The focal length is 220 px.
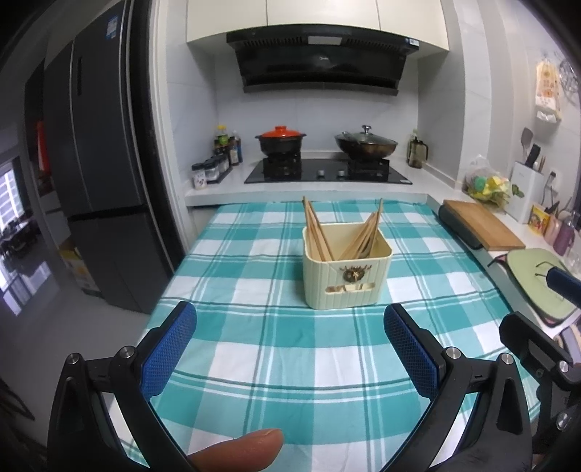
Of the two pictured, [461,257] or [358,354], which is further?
[461,257]

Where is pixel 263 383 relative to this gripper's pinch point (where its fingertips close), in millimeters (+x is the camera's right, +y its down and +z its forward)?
(-39, 190, 169)

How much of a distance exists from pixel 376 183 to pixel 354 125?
1.763 feet

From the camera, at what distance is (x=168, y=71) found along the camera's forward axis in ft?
1.922

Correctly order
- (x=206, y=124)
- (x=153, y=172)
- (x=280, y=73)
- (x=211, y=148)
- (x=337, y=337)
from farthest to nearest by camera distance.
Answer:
(x=211, y=148)
(x=206, y=124)
(x=280, y=73)
(x=153, y=172)
(x=337, y=337)

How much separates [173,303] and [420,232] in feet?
2.436

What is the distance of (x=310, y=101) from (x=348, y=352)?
1.260m

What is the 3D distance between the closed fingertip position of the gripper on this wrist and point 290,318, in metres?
0.306

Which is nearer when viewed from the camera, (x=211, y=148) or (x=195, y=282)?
(x=195, y=282)

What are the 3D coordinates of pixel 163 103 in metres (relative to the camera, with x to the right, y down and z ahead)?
(-0.455, -0.499, 0.611)

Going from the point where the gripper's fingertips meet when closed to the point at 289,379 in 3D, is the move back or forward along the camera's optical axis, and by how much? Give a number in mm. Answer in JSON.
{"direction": "forward", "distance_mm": 175}

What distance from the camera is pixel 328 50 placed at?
793 millimetres

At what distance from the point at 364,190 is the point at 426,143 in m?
0.689

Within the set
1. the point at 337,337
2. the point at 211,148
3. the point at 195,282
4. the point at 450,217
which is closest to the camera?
the point at 337,337

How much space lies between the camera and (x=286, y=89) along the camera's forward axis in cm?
107.0

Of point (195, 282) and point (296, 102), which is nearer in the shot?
point (195, 282)

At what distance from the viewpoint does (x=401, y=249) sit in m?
0.575

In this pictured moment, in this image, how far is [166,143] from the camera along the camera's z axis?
680mm

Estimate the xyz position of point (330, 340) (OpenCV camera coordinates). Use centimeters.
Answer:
(7.4, 17.6, 36.7)

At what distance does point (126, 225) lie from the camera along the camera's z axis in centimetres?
87.4

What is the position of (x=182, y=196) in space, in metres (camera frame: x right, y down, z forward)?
(-0.435, -0.179, 0.836)

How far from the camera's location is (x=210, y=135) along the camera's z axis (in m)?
1.084

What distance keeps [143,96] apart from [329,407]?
101.2 centimetres

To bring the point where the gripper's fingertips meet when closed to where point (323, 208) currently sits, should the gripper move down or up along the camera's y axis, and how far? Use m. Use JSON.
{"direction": "up", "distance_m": 0.148}

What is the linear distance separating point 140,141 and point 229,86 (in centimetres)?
71.1

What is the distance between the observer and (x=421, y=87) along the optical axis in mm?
947

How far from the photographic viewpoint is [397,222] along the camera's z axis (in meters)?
0.707
